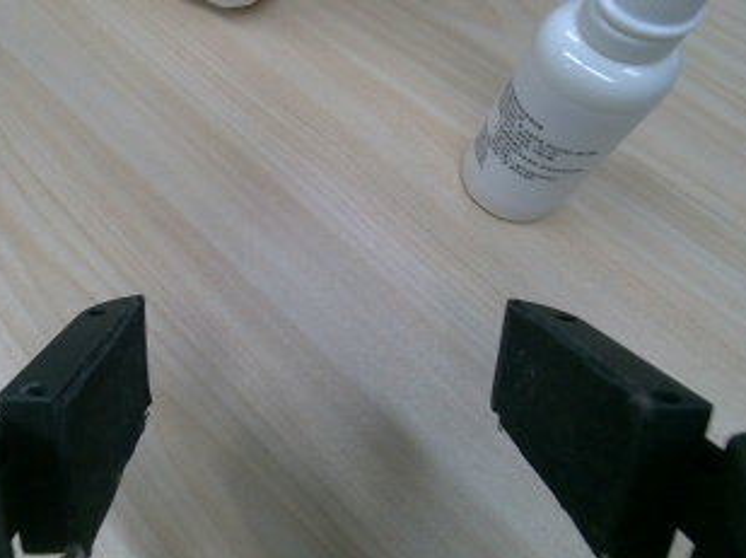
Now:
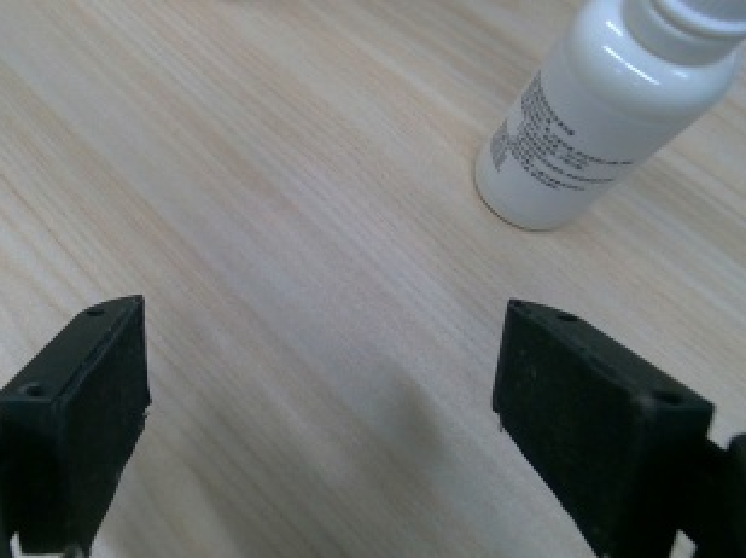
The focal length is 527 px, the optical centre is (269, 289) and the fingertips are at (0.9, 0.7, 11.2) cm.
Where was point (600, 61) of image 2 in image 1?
[562, 64]
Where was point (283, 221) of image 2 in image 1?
[289, 215]
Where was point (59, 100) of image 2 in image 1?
[87, 112]
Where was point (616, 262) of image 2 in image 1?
[594, 249]
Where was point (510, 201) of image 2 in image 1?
[495, 196]
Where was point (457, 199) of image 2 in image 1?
[446, 195]
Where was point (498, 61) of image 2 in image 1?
[481, 73]
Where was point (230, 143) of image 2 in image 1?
[240, 148]
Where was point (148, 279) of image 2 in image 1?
[167, 266]
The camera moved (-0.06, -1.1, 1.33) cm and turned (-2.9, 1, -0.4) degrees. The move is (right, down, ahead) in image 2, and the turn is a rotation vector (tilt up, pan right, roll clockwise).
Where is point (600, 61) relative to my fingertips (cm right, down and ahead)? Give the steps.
In image 1: (562, 64)
Lens distortion: small
With the camera's turn undone = (562, 64) rotated by (2.9, -1, 0.4) degrees = (558, 36)
Disparity in x = 558 - 600 = -42 px
Pixels from centre = 558 - 269 = 289 px
Depth = (focal length * move right - pixels from centre * move ahead) / disparity = (527 * (-0.06) - 289 * 1.33) / (-42) = (-31.62 - 384.37) / (-42) = -415.99 / (-42) = 9.9 cm
Right of the camera = (x - centre x) * depth / focal length = (600 - 269) * 9.9 / 527 = 6.2 cm
Down from the camera = (y - centre y) * depth / focal length = (61 - 289) * 9.9 / 527 = -4.3 cm
Offset = (right, down, depth) - fingertips = (6.2, -4.3, 9.9) - (0.9, 0.7, 11.2) = (5.3, -5.0, -1.3) cm
Between the fingers? no
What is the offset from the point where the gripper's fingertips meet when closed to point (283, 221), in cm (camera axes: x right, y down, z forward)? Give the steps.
In image 1: (289, 215)
Lens distortion: small
With the camera's turn undone = (289, 215) rotated by (2.9, -1, 0.4) degrees = (281, 188)
Disparity in y = 188 - 221 = -33 px
Pixels from centre = 188 - 289 = -101 px
Depth = (focal length * move down - pixels from centre * move ahead) / disparity = (527 * (-1.1) - (-101) * 1.33) / (-33) = (-579.7 - (-134.33)) / (-33) = -445.37 / (-33) = 13.5 cm
Right of the camera = (x - centre x) * depth / focal length = (283 - 269) * 13.5 / 527 = 0.4 cm
Down from the camera = (y - centre y) * depth / focal length = (221 - 289) * 13.5 / 527 = -1.7 cm
Offset = (right, down, depth) - fingertips = (0.4, -1.7, 13.5) - (0.9, 0.7, 11.2) = (-0.5, -2.4, 2.3) cm
Between the fingers? no
